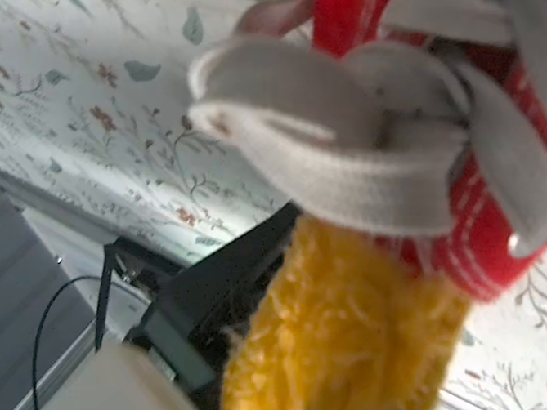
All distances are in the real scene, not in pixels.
Q1. Distance, point (87, 63) to point (207, 8)?
A1. around 5 in

Q2. How far would I have to move to get from point (322, 399) to point (208, 11) in a straight line?
A2. around 6 in

Q3. What's the distance to point (517, 318) from the camera position?
A3. around 9 in

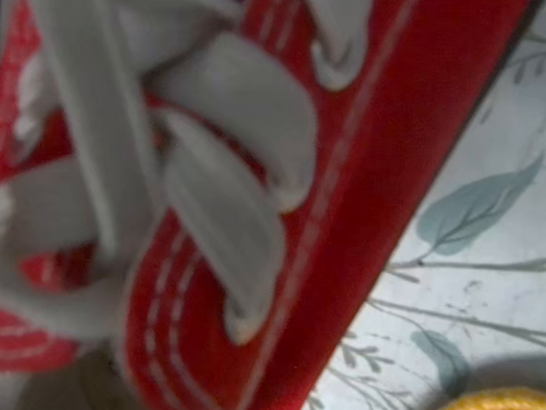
Q4. Distance, point (540, 32) to point (388, 329)?
A4. around 3 in

Q5. How far would I have to move to get from point (512, 389) to point (521, 165) in a straight line?
A5. around 2 in

Q6. What's the distance to point (512, 72) from the camera position?
A6. around 4 in

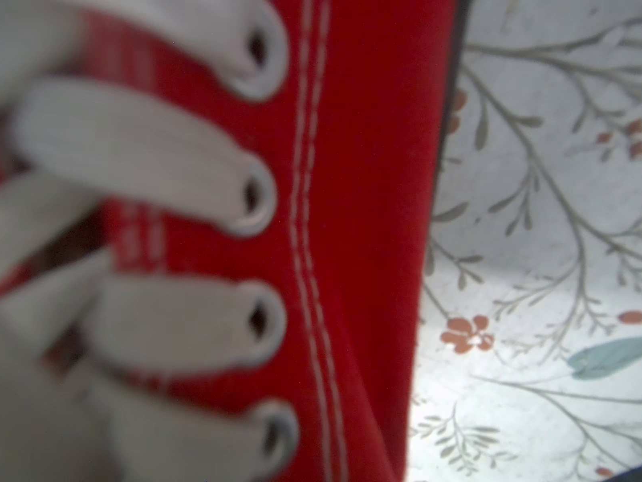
Q7. Distance, point (613, 467) to point (541, 23)?
A7. around 7 in

Q8. How far would I have to move to get from point (431, 335) to point (615, 86) in a straight line?
A8. around 3 in

Q9. What's the distance to point (512, 76) from the camera position?
A9. around 3 in

